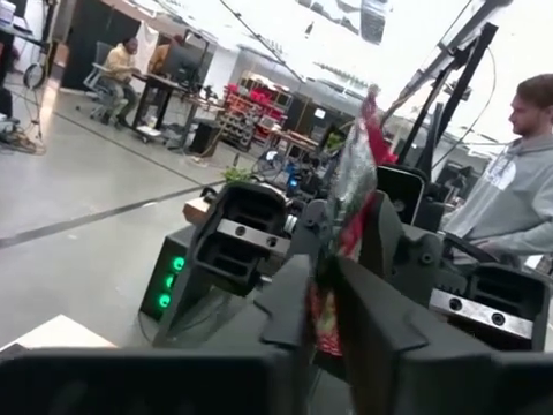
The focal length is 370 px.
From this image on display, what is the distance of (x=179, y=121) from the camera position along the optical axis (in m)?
5.581

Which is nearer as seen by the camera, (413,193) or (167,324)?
(413,193)

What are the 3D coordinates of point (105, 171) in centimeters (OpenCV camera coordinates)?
(-175.5, -37.2, 390.9)

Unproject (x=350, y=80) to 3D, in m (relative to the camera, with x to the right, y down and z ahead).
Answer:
(1.001, -1.708, 4.976)

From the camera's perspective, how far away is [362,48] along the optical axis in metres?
4.843

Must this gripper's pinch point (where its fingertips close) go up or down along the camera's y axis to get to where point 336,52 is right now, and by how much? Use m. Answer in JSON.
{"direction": "up", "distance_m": 2.080}

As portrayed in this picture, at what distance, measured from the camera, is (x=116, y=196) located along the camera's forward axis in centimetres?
343.1

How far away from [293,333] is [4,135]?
173.81 inches

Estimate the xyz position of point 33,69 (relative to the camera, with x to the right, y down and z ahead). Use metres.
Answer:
(-2.872, -1.633, 4.532)

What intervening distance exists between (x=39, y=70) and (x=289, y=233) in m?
5.426

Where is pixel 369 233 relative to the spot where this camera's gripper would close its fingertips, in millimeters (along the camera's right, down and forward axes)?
(20, -10, 33)

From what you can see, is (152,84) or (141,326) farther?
(152,84)

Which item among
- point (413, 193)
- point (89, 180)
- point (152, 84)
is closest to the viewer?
point (413, 193)

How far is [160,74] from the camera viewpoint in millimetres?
5165

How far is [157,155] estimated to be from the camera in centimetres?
507.8

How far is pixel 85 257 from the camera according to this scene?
2.401 metres

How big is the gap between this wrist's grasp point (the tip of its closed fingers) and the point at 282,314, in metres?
0.042

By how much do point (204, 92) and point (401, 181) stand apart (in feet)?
18.236

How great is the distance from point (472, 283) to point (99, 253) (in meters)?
2.653

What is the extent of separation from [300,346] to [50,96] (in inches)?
215.42

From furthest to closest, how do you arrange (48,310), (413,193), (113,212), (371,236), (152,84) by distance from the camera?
(152,84), (113,212), (48,310), (413,193), (371,236)

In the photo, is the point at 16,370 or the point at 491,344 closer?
the point at 16,370

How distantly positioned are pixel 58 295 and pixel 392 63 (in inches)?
178.11

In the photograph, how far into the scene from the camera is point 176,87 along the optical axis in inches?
206.10

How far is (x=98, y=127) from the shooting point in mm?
5155

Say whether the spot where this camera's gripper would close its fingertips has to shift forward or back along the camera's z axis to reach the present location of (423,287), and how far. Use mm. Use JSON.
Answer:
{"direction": "forward", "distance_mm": 70}

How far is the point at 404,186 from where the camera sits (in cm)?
23.7
